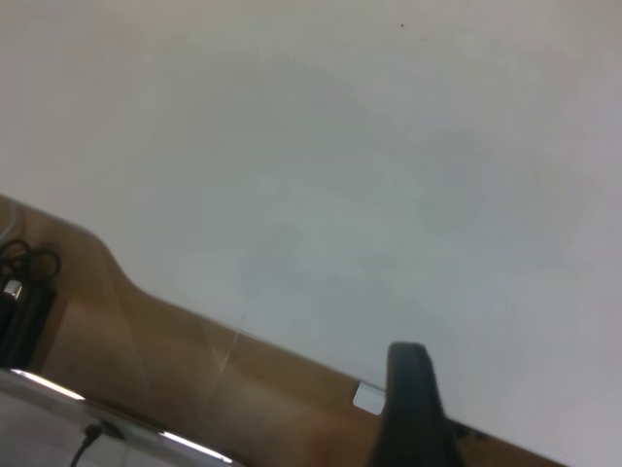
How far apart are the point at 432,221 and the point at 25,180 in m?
0.288

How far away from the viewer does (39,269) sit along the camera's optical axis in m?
1.456

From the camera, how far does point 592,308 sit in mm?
408

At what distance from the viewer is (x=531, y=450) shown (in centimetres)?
39.1

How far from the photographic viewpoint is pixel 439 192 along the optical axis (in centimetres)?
42.7

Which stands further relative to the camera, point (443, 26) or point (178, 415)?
point (178, 415)

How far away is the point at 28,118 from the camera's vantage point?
0.429 m

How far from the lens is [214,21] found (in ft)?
1.487

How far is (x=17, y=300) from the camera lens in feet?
4.668

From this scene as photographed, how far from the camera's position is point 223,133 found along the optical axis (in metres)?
0.432

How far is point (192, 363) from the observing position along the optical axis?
1.407m

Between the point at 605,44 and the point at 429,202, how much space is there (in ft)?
0.632

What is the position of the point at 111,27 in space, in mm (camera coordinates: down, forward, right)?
(-159, 449, -146)

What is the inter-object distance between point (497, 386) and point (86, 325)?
122.7 cm

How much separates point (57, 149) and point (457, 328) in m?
0.306

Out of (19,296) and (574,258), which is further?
(19,296)

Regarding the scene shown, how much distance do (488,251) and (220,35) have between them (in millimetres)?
255

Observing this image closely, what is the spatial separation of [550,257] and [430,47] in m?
0.181

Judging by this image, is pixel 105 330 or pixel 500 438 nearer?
pixel 500 438

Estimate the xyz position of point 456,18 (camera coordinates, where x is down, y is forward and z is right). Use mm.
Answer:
(-170, 461, 116)

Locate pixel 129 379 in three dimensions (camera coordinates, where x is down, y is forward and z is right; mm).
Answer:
(333, 1401, -414)
